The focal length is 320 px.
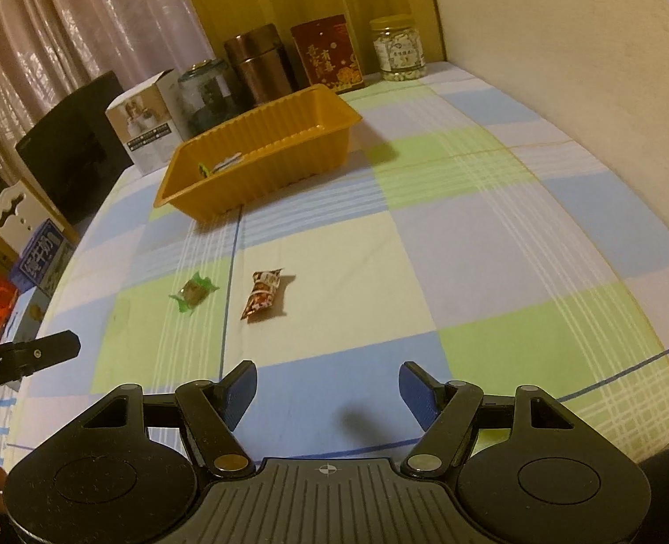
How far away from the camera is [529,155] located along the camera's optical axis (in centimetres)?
34.2

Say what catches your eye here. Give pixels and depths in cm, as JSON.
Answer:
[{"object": "orange plastic tray", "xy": [204, 199], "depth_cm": 38.9}, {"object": "red-brown packet", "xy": [263, 294], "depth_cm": 28.1}, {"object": "green-wrapped candy", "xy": [194, 291], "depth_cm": 31.7}]

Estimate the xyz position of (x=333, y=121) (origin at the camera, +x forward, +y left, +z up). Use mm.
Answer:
(458, 1, 224)

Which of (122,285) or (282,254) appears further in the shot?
(122,285)

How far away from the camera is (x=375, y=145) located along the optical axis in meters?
0.433

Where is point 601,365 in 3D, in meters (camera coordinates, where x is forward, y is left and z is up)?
(0.170, -0.190, -0.063)

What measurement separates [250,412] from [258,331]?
0.073 meters

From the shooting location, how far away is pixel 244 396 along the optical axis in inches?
4.35

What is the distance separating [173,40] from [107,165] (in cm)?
86.8

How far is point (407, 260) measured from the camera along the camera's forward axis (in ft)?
0.930

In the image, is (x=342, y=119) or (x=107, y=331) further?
(x=342, y=119)

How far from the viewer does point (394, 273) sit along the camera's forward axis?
0.910 ft

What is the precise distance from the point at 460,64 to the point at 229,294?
27.18 inches

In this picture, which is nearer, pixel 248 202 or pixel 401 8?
pixel 248 202

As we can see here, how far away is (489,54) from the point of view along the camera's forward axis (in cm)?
47.2

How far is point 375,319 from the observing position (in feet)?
0.830

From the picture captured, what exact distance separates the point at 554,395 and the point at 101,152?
3.558ft

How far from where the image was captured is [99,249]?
0.476m
